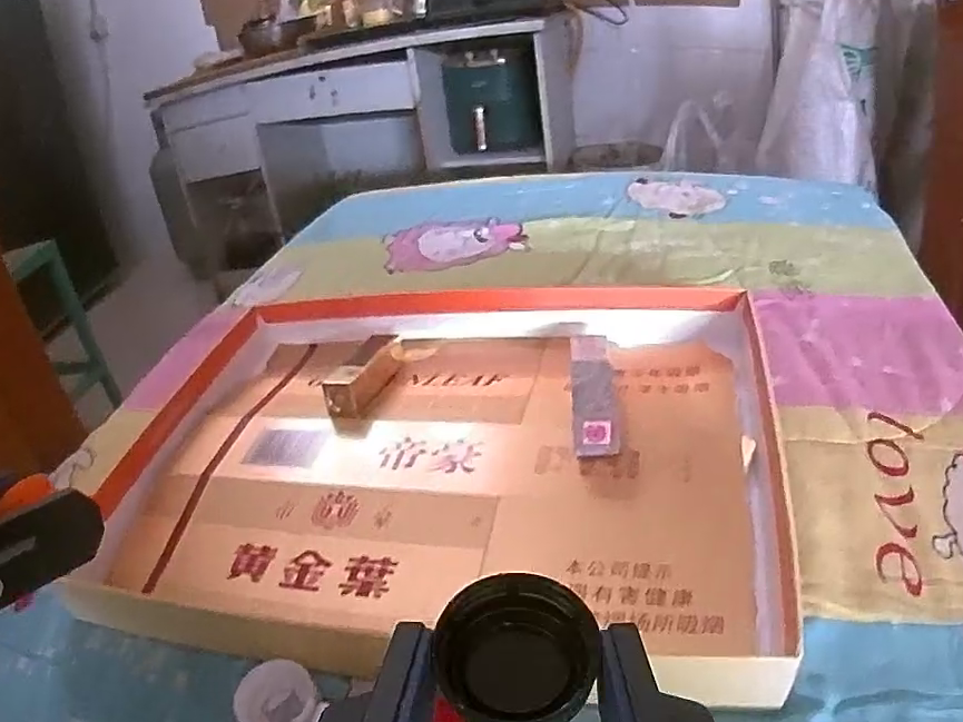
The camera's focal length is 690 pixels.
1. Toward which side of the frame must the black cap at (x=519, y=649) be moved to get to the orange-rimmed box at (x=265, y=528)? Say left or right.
left
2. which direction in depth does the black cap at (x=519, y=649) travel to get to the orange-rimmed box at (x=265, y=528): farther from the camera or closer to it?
farther
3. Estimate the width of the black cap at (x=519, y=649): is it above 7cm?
nope
